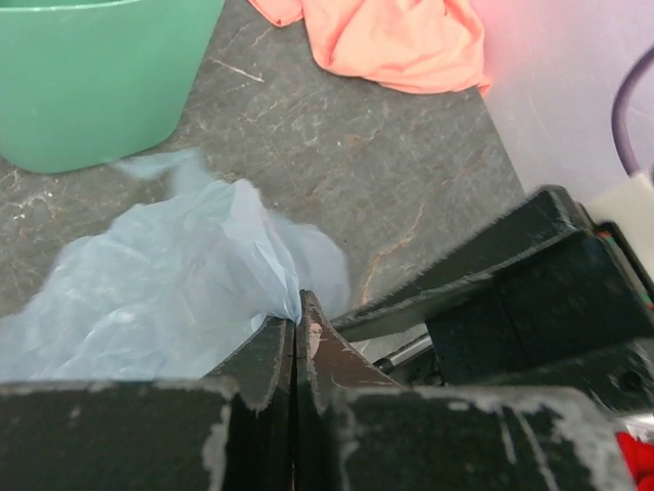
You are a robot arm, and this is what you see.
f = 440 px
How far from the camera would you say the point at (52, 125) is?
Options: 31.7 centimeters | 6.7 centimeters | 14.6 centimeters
31.7 centimeters

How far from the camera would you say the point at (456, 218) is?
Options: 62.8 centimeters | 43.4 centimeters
62.8 centimeters

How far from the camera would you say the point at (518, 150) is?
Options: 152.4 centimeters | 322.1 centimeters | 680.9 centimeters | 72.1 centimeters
72.1 centimeters

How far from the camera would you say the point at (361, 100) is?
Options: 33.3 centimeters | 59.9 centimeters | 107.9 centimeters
59.9 centimeters

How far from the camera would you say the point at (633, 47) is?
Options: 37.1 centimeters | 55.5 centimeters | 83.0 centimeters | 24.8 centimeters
55.5 centimeters

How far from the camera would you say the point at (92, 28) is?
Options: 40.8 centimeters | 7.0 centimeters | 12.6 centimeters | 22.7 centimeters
22.7 centimeters

